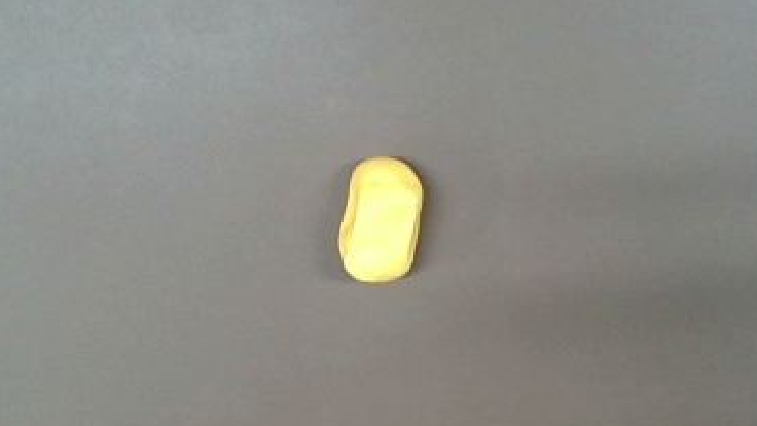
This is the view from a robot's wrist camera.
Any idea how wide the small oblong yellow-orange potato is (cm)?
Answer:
5.5 cm
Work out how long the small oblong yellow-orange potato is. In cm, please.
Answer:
9.2 cm
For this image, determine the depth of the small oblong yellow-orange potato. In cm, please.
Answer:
58.2 cm
